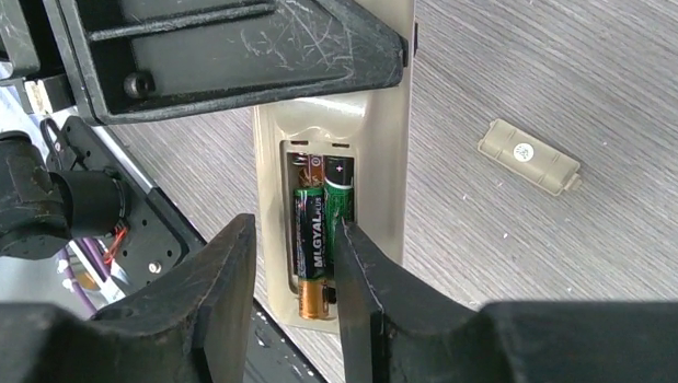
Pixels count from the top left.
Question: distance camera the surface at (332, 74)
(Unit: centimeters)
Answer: approx. 12.1 cm

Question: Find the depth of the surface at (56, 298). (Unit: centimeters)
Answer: approx. 49.2 cm

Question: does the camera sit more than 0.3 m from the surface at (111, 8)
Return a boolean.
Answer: false

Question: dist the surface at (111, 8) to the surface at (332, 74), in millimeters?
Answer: approx. 62 mm

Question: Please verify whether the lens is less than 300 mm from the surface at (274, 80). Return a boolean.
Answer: true

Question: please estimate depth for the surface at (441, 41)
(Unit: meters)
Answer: approx. 0.318 m

